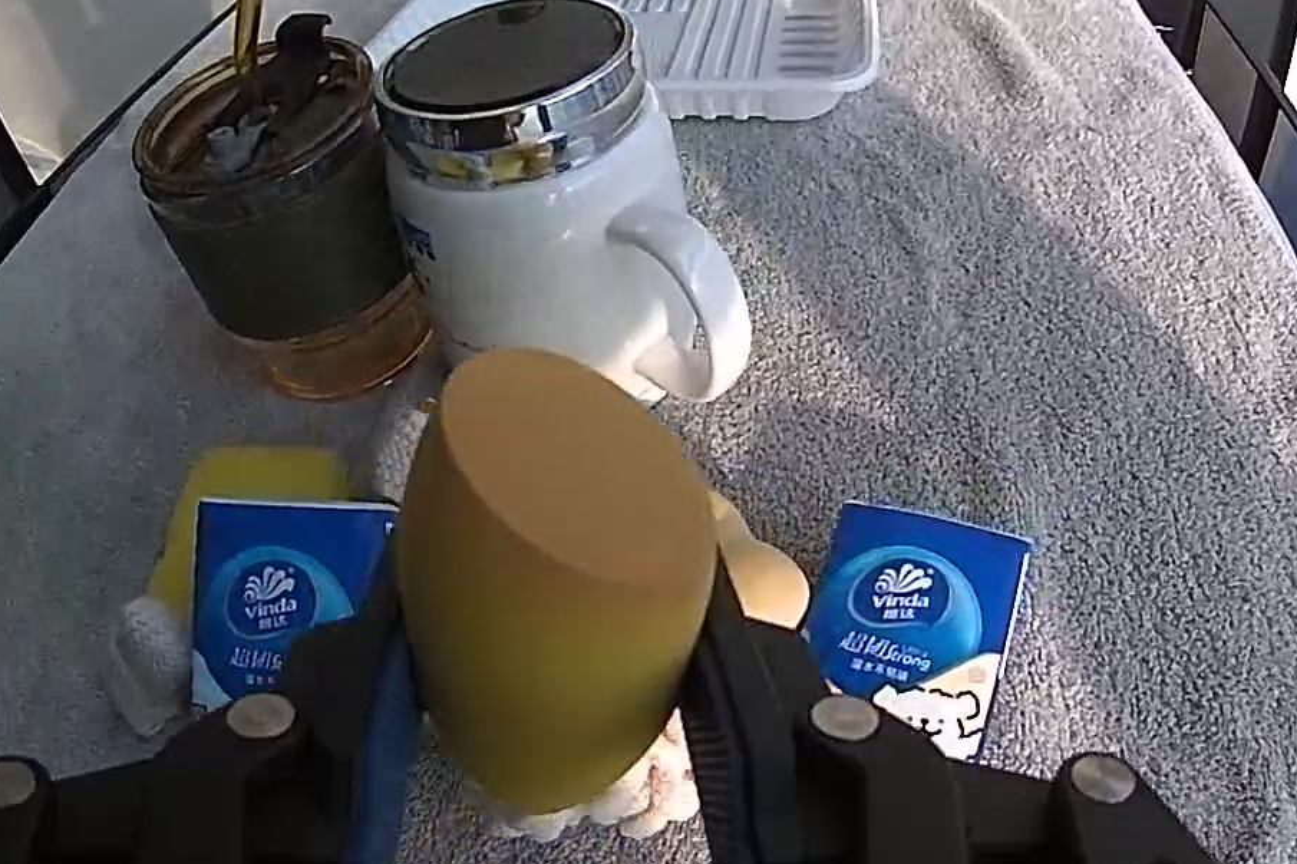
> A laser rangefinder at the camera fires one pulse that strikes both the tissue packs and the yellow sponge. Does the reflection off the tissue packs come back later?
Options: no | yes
yes
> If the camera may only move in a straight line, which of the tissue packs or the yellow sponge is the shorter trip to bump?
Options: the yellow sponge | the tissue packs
the yellow sponge
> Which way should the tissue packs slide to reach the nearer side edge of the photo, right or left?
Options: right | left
right
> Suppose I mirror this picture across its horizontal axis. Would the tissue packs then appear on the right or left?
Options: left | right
right
